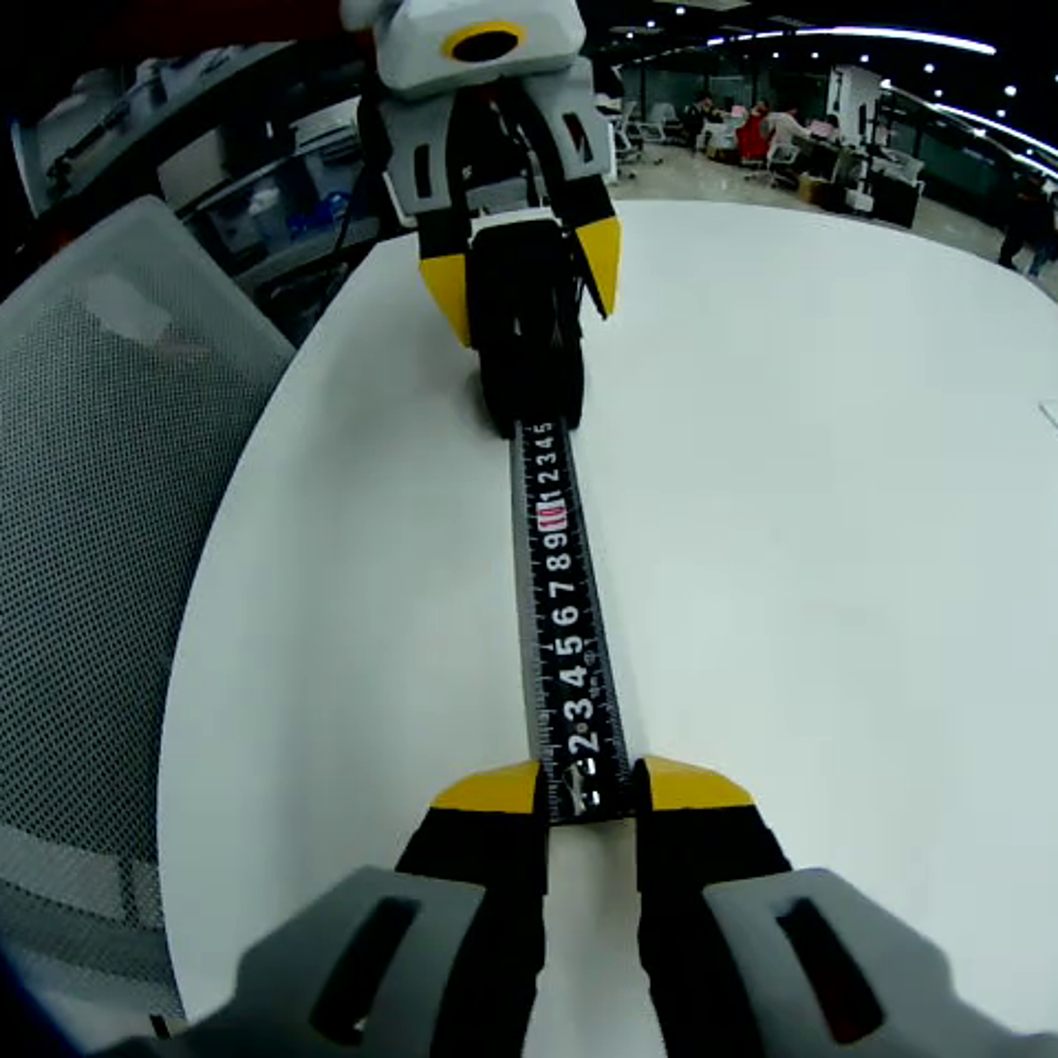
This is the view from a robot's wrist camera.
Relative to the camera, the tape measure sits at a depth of 12cm.
